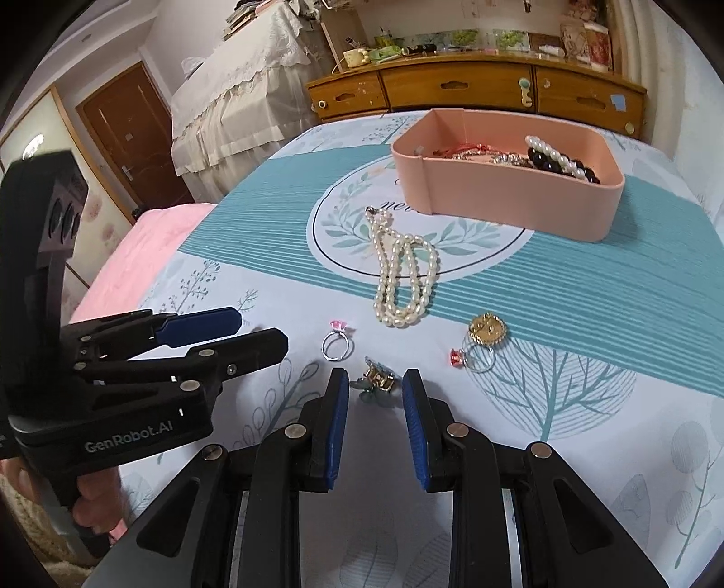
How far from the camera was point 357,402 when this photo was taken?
0.135 m

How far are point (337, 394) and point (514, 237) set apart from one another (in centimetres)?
15.2

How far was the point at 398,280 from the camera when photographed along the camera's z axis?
174 mm

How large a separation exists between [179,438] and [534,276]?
0.188 metres

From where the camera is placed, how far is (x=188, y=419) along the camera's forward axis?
0.225ft

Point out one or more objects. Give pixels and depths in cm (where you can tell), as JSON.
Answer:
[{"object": "half-filled pink box", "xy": [507, 201], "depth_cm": 16.0}, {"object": "small gold clip", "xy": [378, 379], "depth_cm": 13.0}, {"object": "pearl necklace", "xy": [403, 276]}]

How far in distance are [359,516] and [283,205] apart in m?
0.299

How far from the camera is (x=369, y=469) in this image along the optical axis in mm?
113

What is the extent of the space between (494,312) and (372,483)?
10.7 cm

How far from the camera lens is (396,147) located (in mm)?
191

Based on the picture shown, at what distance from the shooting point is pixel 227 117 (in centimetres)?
101.5

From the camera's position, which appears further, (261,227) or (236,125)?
(236,125)

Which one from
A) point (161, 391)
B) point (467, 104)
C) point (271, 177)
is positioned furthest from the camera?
point (467, 104)

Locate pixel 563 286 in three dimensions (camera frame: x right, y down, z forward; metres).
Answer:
(0.112, -0.014, 0.136)

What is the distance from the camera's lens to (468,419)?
114 mm

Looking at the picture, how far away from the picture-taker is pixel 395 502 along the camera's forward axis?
0.332 ft

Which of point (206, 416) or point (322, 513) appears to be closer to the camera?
point (206, 416)

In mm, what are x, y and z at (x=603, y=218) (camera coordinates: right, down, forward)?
(151, -61, 128)
